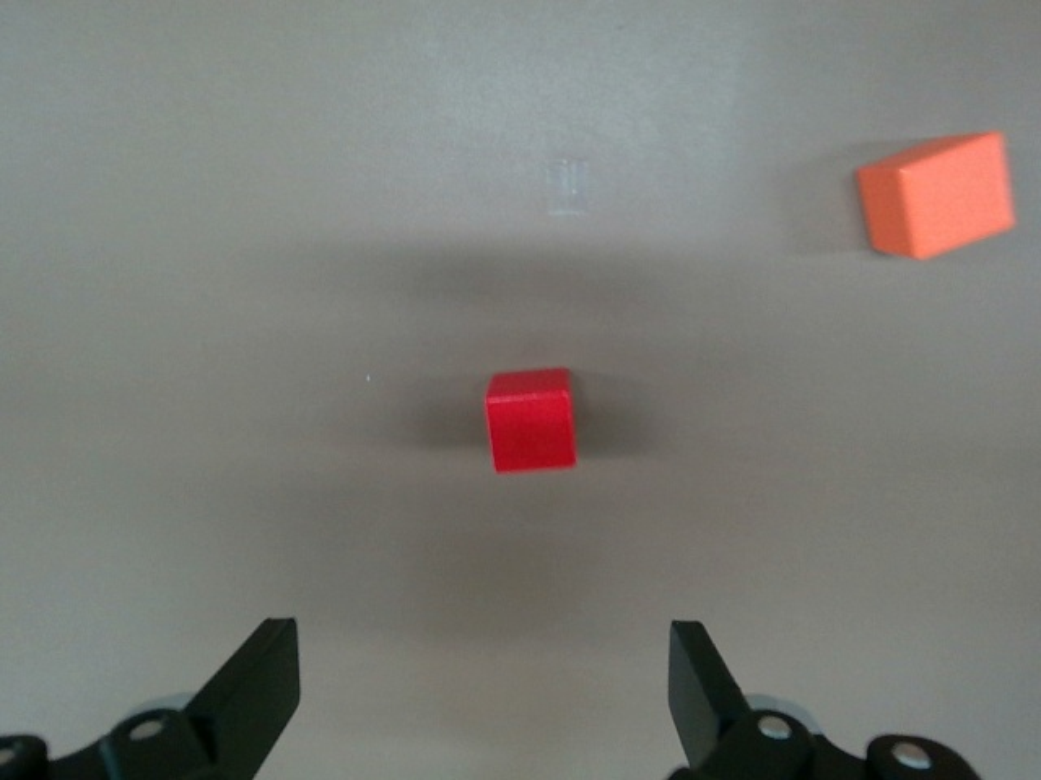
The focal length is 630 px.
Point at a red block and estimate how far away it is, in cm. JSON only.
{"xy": [526, 402], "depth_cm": 36.2}
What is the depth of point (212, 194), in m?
0.375
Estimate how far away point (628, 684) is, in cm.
48.4
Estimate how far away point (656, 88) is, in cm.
34.7
